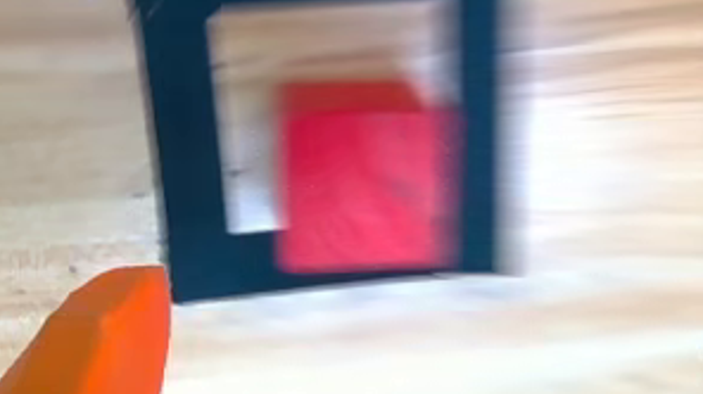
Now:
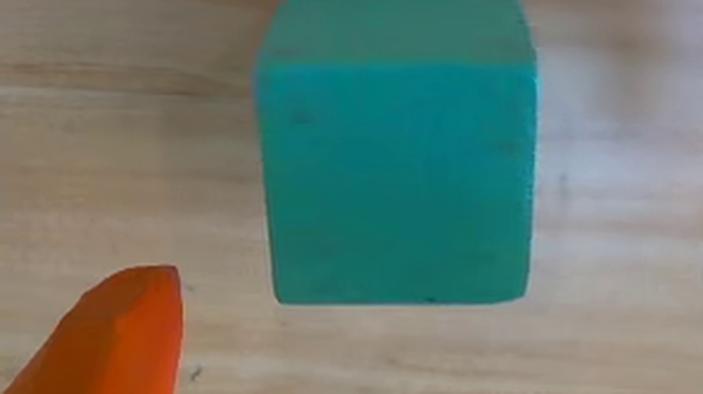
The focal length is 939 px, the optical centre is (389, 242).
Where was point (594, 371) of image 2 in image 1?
out of view
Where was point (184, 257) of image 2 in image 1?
out of view
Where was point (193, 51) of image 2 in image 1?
out of view
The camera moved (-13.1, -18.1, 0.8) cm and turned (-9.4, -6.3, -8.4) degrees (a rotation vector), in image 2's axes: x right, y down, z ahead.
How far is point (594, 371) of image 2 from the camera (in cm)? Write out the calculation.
Same point in image 1: out of view, so can't triangulate
Depth: about 20.5 cm
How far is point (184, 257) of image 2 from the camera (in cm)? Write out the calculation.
Same point in image 1: out of view, so can't triangulate
Depth: about 19.3 cm
